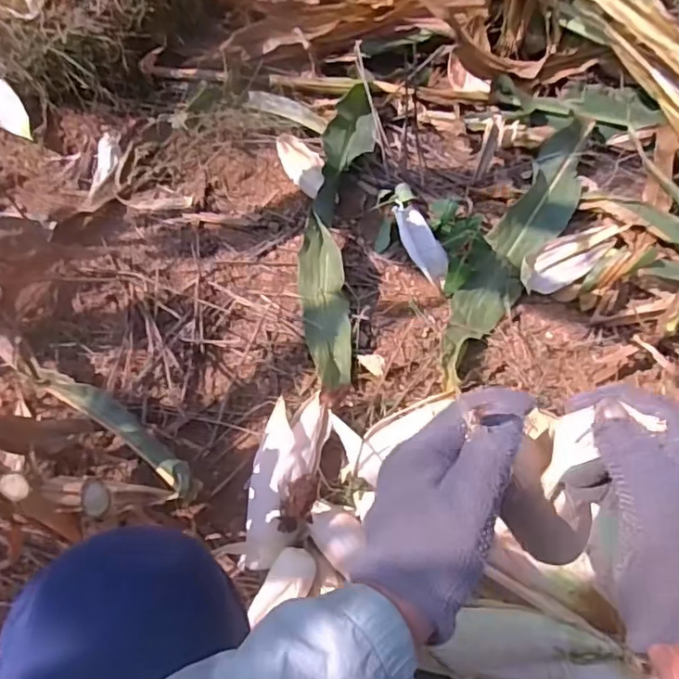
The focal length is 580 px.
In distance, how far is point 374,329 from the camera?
90.2cm

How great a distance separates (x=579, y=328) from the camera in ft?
3.148

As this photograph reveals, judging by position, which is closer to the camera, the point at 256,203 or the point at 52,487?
the point at 52,487

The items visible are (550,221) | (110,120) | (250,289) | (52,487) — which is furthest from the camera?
(110,120)

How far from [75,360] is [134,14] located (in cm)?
64.3

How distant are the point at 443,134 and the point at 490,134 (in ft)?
0.474

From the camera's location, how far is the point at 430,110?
1240mm

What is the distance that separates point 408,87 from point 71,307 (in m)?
0.806

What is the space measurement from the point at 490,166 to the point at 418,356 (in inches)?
19.44

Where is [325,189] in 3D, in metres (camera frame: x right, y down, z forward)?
(-0.024, -0.247, 0.965)

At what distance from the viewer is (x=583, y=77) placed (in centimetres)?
132.6

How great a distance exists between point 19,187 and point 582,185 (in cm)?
99.8

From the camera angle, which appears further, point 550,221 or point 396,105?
point 396,105

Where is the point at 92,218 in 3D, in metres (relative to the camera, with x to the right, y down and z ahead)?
(-0.420, -0.206, 0.993)

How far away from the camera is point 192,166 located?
1.066m

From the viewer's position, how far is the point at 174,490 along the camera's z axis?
60.2 cm

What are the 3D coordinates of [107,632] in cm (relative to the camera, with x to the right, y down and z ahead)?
(-11.1, 14.0, 27.9)

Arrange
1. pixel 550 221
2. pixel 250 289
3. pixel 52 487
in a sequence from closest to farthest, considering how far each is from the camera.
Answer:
1. pixel 52 487
2. pixel 250 289
3. pixel 550 221

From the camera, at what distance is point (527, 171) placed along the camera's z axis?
44.80 inches

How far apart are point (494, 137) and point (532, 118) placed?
0.635ft

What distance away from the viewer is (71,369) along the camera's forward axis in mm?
838

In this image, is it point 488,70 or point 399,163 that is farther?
point 488,70

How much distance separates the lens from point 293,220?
1019mm
